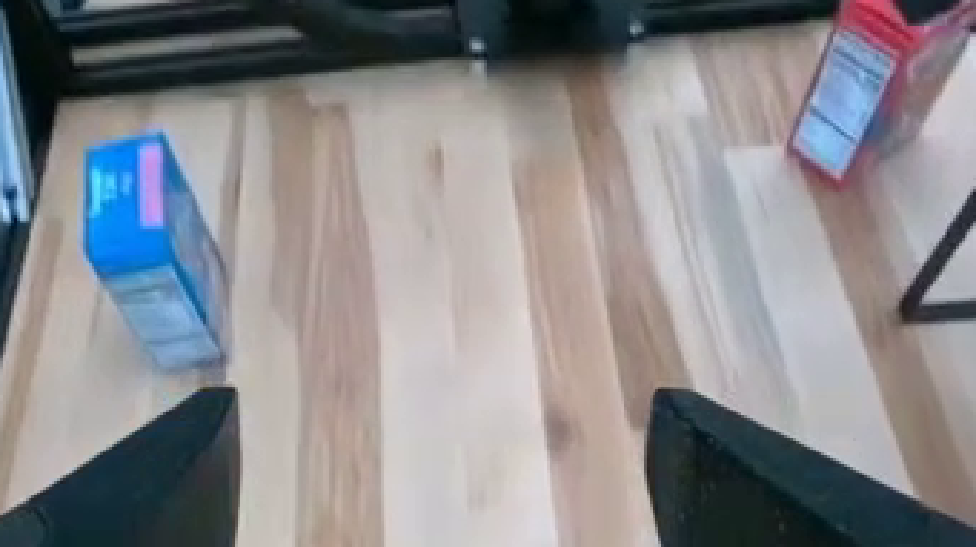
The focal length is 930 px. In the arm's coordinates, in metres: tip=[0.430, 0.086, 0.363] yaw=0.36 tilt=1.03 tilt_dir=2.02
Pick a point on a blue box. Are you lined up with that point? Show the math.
Blue box: at (153, 250)
Where the gripper would land if lowered straight down: below the picture
Gap right in the picture ≈ -0.154 m
Gap up in the picture ≈ 0.236 m
Picture right, in the arm's axes = (cos(yaw), sin(yaw)) = (cos(0.36), sin(0.36)) = (0.936, 0.352)
Picture up, in the arm's axes = (-sin(yaw), cos(yaw)) = (-0.352, 0.936)
Move = gap right × picture right + gap up × picture up = -0.154 × (0.936, 0.352) + 0.236 × (-0.352, 0.936) = (-0.227, 0.167) m
Goal = tip + move = (0.430, 0.086) + (-0.227, 0.167) = (0.203, 0.253) m
Distance to move = √((-0.227)² + 0.167²) = 0.282 m
Lined up (within 0.02 m)? 0.282 ≥ 0.02, so no
